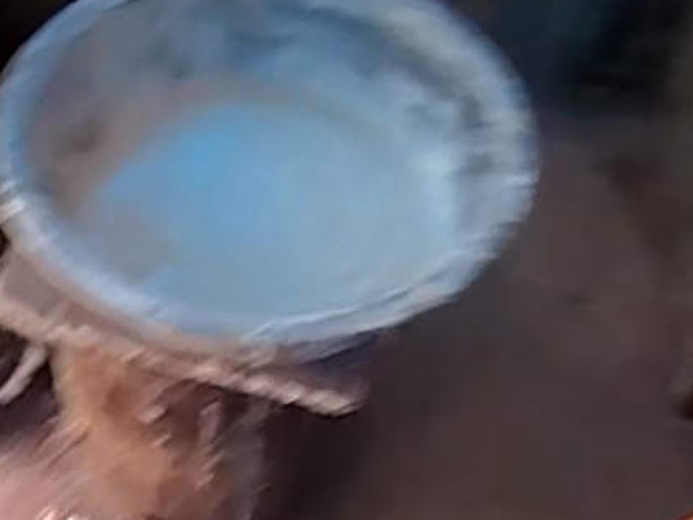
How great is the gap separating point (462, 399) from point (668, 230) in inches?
25.11

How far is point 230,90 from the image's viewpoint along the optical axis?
1118 mm

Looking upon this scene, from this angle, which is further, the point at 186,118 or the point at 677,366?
the point at 677,366

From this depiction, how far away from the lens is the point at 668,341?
169.3 cm

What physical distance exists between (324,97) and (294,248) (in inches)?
7.26

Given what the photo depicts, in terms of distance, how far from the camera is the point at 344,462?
1.456 m

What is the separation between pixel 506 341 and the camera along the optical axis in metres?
1.732

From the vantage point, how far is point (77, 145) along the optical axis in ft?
3.490

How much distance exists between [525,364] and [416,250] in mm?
771

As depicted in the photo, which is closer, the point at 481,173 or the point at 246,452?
the point at 481,173

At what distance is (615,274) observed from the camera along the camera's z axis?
6.019 ft

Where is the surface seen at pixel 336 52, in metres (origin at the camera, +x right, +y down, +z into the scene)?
(-0.012, -0.245, 1.095)

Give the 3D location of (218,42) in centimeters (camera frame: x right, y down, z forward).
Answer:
(-15.2, -25.9, 109.7)

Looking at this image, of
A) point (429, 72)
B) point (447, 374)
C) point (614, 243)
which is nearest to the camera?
point (429, 72)

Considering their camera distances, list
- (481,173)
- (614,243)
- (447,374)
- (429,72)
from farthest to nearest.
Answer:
(614,243) → (447,374) → (429,72) → (481,173)

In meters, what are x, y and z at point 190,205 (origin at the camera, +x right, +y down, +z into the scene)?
(-0.181, -0.064, 1.082)

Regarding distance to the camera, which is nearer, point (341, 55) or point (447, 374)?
point (341, 55)

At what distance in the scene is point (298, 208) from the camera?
1.107 meters

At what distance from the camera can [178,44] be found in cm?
108.2

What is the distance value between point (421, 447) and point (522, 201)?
2.301ft

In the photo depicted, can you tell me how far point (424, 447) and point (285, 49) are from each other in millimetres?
699

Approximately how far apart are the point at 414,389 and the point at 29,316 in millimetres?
706

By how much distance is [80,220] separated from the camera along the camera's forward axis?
0.918 metres
